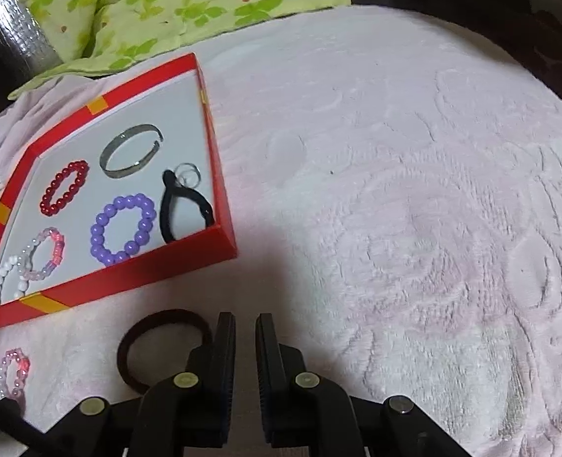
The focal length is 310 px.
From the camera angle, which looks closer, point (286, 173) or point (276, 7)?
point (286, 173)

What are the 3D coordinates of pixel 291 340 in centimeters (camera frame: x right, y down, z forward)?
(0.6, 5.2, 13.6)

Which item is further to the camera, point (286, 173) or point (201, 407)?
point (286, 173)

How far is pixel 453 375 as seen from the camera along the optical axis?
111 millimetres

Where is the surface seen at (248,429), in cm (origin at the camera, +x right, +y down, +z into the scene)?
(-1.2, 8.9, 11.3)

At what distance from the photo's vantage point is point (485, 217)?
15.6cm

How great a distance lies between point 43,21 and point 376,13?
2.687 ft

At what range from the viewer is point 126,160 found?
0.783 ft

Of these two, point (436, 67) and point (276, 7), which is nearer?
point (436, 67)

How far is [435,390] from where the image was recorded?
10.9 cm

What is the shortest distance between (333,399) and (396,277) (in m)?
0.091

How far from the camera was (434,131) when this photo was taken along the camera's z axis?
20.5 cm

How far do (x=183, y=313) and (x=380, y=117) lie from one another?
201 millimetres

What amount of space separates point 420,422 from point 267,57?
37.6 centimetres

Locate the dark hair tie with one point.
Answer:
[162,351]

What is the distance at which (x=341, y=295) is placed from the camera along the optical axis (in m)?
0.147

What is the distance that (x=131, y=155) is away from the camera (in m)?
0.241

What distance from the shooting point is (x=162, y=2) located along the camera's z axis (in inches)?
19.81
